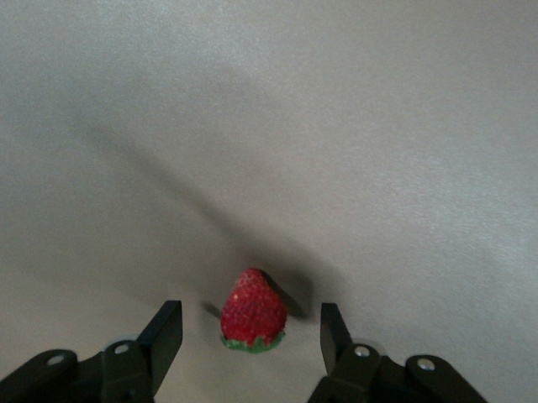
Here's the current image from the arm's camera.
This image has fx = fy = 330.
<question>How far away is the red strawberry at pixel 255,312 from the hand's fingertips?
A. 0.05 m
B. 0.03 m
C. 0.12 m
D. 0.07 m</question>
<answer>B.</answer>
